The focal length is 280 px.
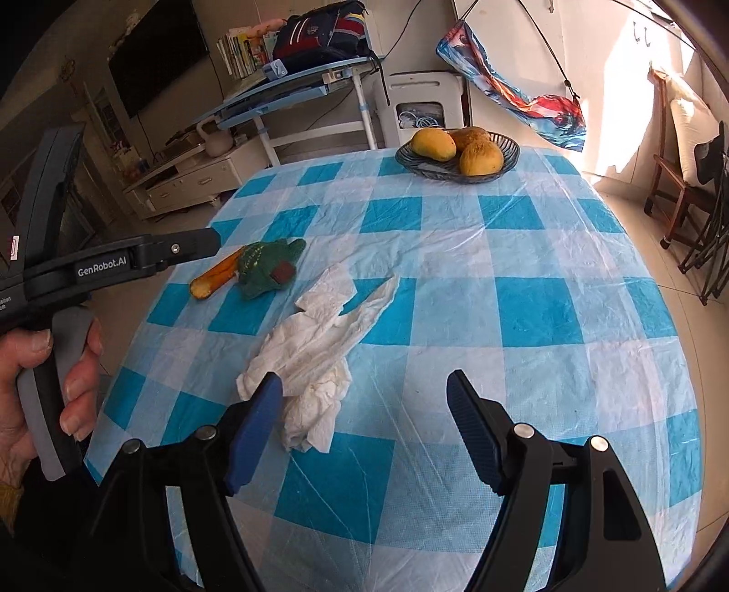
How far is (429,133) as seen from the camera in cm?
29.0

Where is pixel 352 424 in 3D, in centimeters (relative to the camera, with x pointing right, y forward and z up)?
(-0.6, 13.9, -6.3)

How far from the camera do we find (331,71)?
2.304ft

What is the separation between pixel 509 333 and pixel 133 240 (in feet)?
0.660

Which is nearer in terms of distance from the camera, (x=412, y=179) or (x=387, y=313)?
(x=387, y=313)

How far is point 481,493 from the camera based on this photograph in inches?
3.91

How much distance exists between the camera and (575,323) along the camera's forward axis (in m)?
0.139

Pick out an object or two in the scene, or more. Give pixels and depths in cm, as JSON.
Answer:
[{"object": "tablecloth", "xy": [524, 310], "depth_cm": 15.6}]

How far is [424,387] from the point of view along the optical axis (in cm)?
14.4

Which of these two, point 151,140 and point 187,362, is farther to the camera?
point 151,140

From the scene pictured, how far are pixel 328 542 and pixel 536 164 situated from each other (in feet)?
1.317

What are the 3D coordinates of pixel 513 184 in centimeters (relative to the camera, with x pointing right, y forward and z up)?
(15.6, 24.5, 12.8)

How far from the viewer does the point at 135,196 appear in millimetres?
1676

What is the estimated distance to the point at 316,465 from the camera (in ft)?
0.419

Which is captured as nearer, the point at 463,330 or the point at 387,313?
the point at 463,330

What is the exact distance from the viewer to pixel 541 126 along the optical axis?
724mm

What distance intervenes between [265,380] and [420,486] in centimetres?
8.6

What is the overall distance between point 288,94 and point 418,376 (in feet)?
3.683
